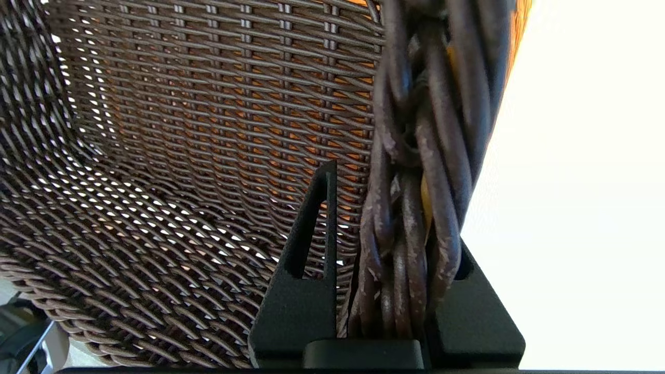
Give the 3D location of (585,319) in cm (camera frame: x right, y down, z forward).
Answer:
(23.1, 12.0, 30.5)

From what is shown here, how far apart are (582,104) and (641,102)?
0.036m

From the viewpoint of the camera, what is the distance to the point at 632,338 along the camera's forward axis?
296 millimetres

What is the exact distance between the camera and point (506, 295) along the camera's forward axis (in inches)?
12.73

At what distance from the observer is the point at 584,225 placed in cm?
28.2

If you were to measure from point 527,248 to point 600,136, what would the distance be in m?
0.110

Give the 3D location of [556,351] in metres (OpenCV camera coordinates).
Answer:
(0.216, 0.158, 0.323)

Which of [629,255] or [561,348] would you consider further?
[561,348]

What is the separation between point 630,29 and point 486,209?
0.165 m

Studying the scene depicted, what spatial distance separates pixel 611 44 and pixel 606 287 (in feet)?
0.658

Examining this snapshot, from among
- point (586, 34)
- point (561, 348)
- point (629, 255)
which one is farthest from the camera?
point (561, 348)

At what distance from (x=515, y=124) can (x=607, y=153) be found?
0.071 meters

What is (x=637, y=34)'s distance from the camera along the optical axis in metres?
0.235

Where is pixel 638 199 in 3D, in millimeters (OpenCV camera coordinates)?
(241, 8, 263)

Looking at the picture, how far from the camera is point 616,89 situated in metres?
0.248

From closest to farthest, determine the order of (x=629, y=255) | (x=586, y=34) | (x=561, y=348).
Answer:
(x=586, y=34), (x=629, y=255), (x=561, y=348)

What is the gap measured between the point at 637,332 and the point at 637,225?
101 millimetres

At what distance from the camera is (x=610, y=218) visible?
27.4 centimetres

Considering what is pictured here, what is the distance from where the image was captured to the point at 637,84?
24.3 centimetres

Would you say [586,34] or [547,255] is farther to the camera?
[547,255]

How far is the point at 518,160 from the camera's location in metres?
0.285

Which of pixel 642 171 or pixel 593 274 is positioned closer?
pixel 642 171

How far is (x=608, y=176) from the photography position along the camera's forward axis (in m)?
0.266
